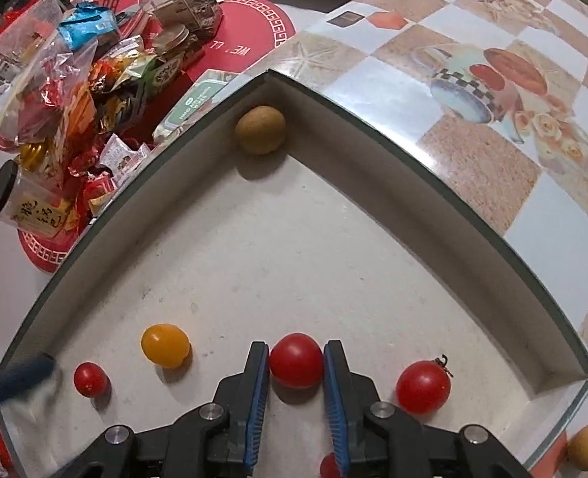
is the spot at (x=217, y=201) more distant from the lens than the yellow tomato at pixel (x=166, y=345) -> Yes
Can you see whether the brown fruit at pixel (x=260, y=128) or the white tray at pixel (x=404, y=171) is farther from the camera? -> I think the brown fruit.
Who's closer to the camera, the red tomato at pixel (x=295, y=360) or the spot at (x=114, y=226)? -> It looks like the red tomato at pixel (x=295, y=360) is nearer.
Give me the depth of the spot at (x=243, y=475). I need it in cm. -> Depth: 5.9 cm.
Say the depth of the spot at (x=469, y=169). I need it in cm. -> Roughly 14.4 cm from the viewpoint.
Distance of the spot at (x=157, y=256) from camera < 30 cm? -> Yes
